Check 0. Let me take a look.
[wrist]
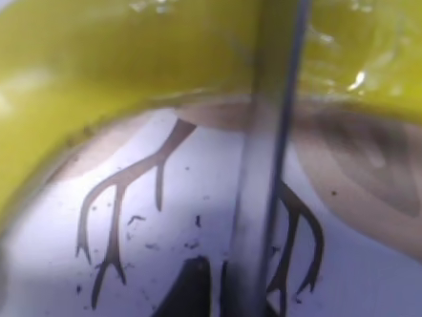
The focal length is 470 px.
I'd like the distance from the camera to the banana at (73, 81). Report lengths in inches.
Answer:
3.6
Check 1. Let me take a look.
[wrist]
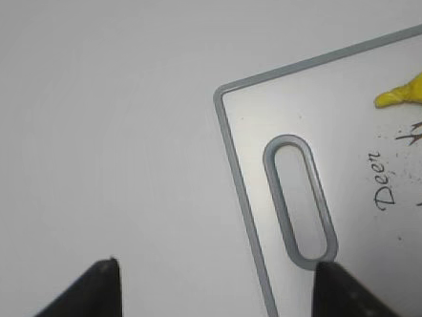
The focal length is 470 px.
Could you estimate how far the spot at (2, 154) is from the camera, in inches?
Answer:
17.6
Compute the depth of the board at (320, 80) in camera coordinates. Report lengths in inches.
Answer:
15.1
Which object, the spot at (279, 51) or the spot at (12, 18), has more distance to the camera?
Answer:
spot at (12, 18)
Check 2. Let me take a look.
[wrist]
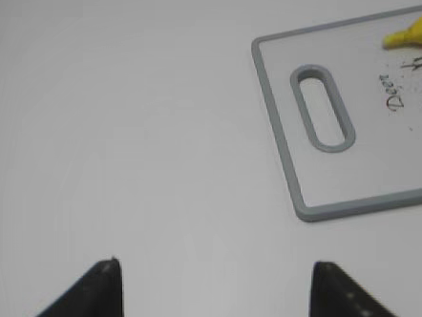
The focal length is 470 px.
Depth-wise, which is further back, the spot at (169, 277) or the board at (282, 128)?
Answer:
board at (282, 128)
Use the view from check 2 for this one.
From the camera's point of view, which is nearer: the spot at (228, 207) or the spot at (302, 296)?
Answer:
spot at (302, 296)
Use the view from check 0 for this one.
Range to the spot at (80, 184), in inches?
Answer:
4.8
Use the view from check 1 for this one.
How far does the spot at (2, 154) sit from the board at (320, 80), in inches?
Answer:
11.8
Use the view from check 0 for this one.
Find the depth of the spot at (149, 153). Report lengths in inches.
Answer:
4.8
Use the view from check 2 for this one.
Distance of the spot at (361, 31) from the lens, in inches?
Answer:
19.2
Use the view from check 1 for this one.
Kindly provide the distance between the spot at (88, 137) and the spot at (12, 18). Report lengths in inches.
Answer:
5.7
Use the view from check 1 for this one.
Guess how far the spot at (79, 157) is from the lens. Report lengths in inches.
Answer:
16.9
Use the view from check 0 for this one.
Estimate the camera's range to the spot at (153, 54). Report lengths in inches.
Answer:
3.6
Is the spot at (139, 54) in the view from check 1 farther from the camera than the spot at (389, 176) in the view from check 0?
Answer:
Yep.
